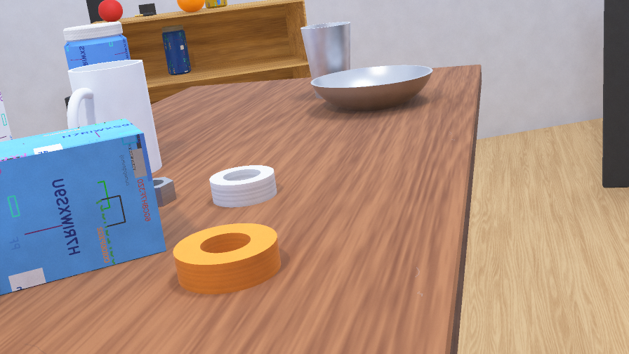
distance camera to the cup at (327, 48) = 93.4 cm
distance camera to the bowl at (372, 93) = 80.2 cm
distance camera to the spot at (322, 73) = 95.0 cm
